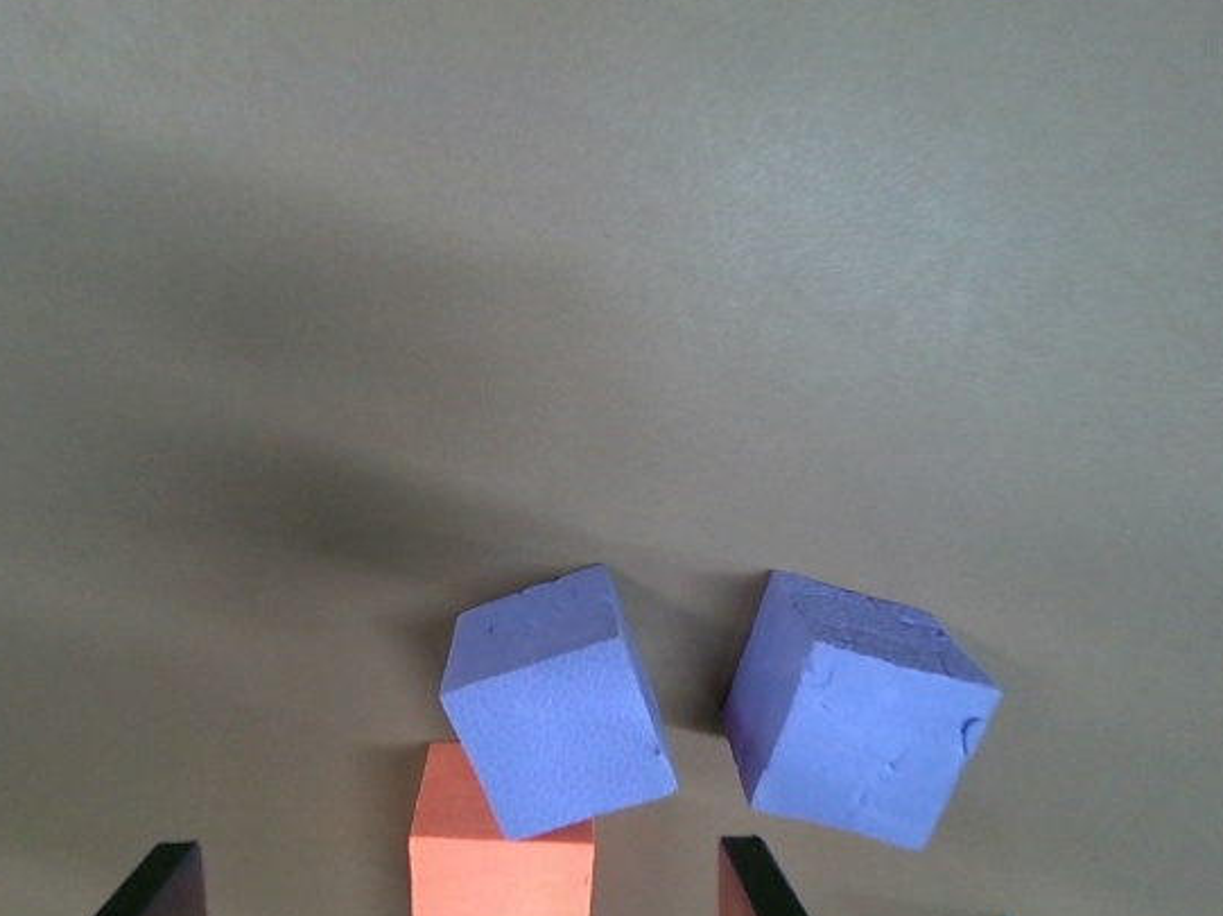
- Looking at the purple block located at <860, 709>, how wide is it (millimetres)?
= 77
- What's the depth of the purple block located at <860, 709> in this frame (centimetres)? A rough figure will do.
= 26
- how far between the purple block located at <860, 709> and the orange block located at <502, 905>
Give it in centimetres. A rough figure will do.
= 13
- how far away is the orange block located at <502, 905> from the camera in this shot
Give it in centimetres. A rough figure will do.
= 29
